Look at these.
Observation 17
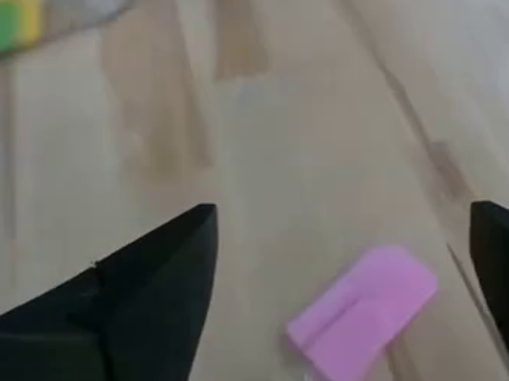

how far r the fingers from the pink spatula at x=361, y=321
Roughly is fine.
97 millimetres.

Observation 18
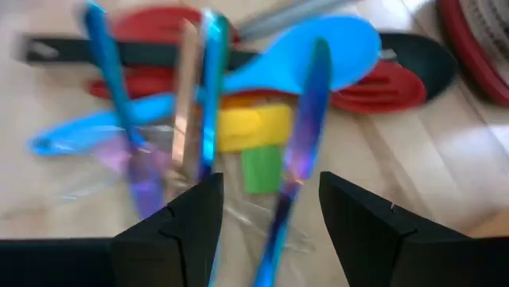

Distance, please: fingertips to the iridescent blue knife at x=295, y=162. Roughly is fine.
76 millimetres.

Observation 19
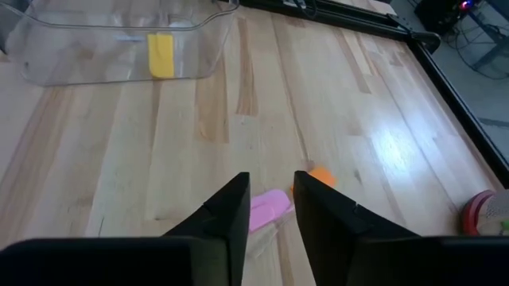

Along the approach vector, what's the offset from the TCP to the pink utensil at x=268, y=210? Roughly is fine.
139 millimetres.

